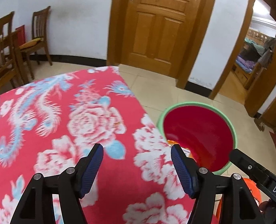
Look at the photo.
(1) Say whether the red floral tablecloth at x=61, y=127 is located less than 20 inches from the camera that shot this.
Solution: Yes
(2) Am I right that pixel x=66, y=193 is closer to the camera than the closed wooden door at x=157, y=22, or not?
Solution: Yes
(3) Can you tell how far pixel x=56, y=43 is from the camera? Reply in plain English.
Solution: The z-distance from the camera to pixel x=56, y=43 is 50.5 inches.
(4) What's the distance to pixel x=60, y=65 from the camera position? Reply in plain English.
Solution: In camera coordinates, pixel x=60, y=65 has a depth of 57.1 inches.
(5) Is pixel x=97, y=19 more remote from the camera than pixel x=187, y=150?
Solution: Yes
